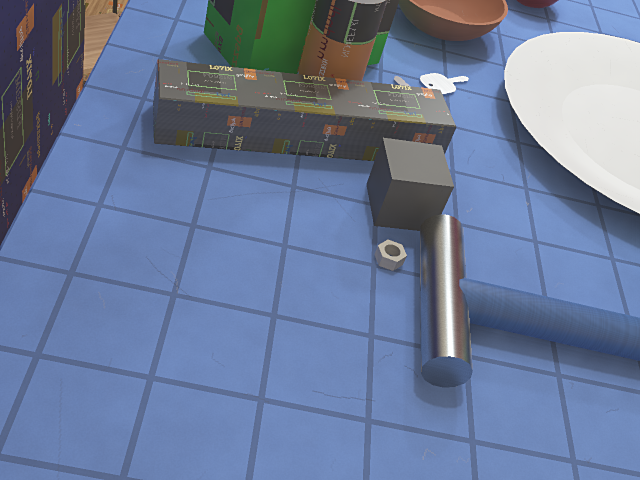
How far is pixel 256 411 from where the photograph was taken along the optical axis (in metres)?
0.394

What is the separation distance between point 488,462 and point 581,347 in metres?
0.105

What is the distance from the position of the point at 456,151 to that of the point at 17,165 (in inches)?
24.22

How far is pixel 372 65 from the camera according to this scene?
0.646 metres

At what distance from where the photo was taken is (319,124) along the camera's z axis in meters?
0.526

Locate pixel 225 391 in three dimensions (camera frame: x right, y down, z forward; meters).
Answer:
(-0.047, 0.075, 0.398)

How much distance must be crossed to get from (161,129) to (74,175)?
0.063 meters

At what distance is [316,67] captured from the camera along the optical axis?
56.3 cm

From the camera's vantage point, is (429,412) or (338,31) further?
(338,31)

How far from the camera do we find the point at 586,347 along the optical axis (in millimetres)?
465

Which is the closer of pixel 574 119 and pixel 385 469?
pixel 385 469

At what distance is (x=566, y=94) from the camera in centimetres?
67.7

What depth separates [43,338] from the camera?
0.395 metres

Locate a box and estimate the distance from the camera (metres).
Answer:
(291, 112), 0.515 metres

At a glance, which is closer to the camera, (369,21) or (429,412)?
(429,412)

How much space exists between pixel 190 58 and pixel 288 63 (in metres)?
0.073

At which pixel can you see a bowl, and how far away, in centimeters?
(457, 12), 73.5 centimeters

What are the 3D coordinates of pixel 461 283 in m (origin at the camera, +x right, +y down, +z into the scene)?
(0.080, 0.025, 0.454)

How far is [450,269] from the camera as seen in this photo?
0.458m
